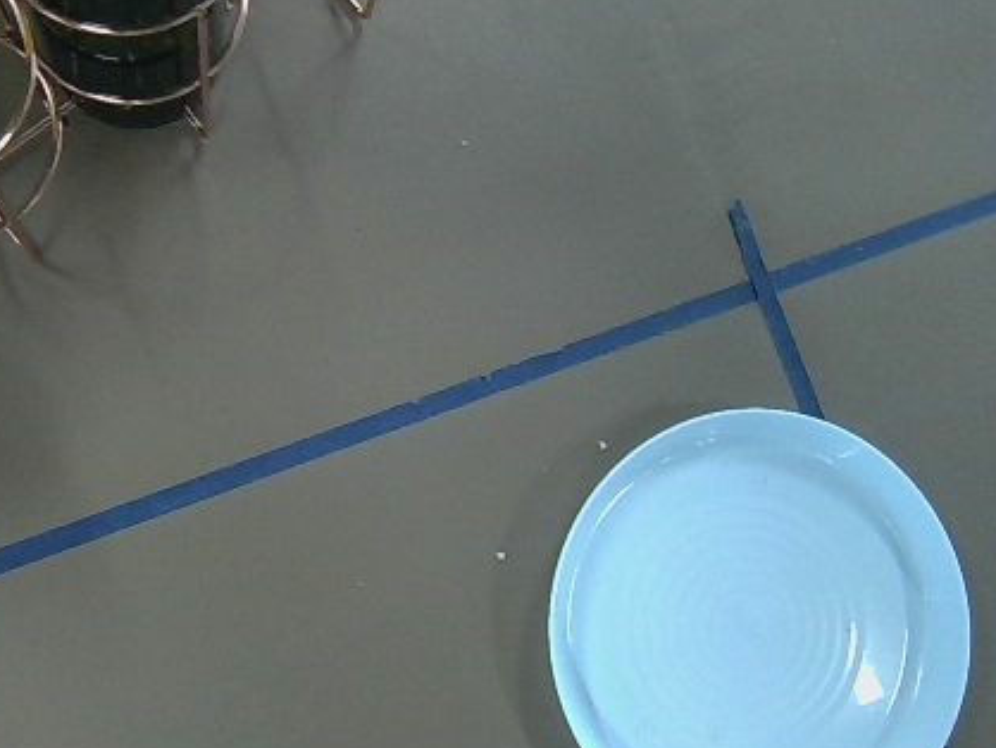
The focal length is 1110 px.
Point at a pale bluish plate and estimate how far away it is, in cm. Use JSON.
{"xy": [758, 603], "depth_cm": 47.3}
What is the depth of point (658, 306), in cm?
48.3
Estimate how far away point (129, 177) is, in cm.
45.7
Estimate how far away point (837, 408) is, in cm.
48.9
